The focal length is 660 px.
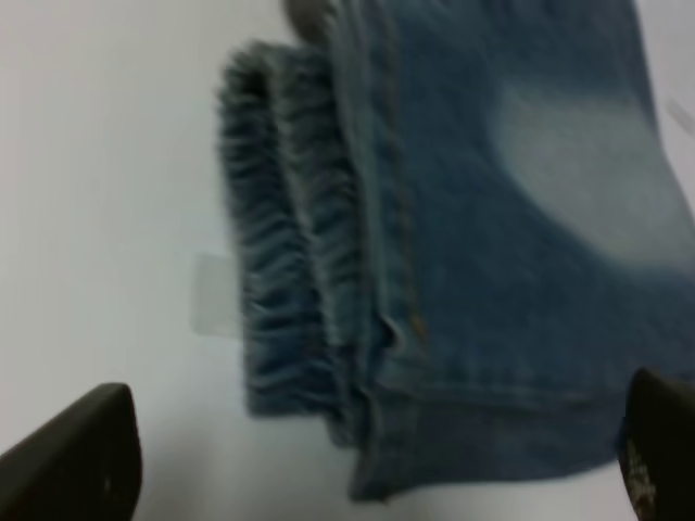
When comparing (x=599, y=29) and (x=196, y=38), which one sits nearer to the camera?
(x=196, y=38)

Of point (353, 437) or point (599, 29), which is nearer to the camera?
point (353, 437)

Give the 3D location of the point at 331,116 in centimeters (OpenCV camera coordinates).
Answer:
(-0.5, -4.8, 22.6)

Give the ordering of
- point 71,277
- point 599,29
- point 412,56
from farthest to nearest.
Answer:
point 599,29
point 412,56
point 71,277

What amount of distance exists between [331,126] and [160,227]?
6.6 centimetres

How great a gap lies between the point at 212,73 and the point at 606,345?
179 millimetres

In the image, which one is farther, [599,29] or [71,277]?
[599,29]

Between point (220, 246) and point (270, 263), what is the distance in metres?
0.017

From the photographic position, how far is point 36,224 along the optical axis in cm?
18.6

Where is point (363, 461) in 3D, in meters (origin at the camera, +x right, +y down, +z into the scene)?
(0.005, 0.067, 0.220)

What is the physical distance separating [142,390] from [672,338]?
0.737ft

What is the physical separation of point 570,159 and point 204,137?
17.1cm

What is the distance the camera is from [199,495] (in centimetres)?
19.5

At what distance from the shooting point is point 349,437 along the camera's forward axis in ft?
0.720

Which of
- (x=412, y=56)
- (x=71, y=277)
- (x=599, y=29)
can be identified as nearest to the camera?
(x=71, y=277)

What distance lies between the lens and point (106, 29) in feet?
0.678

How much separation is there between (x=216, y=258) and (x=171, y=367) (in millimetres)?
37

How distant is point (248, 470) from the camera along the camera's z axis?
0.204 meters

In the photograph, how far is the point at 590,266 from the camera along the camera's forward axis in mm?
269

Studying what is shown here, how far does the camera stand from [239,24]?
0.233 metres

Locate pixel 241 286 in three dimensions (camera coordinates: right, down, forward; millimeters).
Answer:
(-34, 9, 212)

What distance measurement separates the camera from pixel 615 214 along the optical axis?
0.307 metres

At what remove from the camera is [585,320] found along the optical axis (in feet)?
0.837
